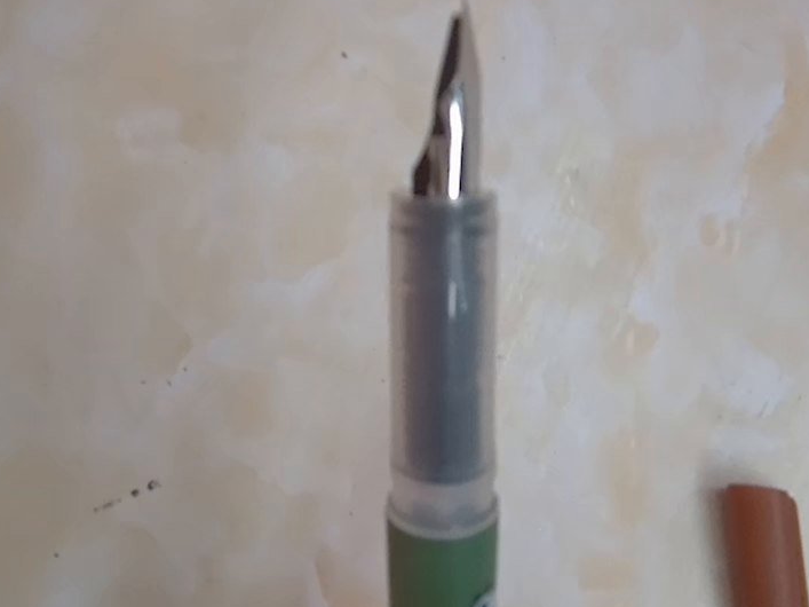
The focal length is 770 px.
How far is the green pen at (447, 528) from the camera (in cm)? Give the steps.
Real size ~ 1.1 cm
Endpoints: (387, 528), (496, 528)
Size in the image = 496 - 387 = 109 px
Depth = focal length * real size / size in the image = 770 * 1.1 / 109 = 7.8 cm
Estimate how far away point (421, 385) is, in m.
0.075
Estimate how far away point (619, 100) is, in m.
0.173
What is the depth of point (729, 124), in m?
0.172
